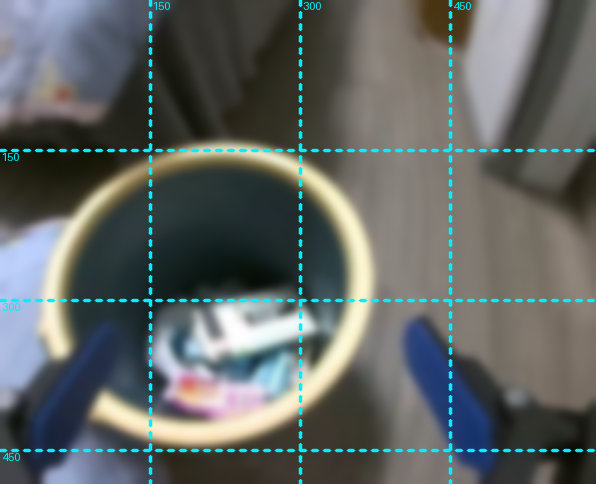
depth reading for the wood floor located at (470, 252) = 58.0cm.
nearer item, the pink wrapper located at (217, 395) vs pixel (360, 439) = The pink wrapper located at (217, 395).
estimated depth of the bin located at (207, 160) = 32.4cm.
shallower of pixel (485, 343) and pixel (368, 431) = Pixel (368, 431).
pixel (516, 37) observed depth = 47.6cm.
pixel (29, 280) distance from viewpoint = 26.6cm.
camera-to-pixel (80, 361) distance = 8.0cm.
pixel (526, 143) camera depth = 59.2cm.
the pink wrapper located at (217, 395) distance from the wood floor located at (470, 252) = 47.4cm.
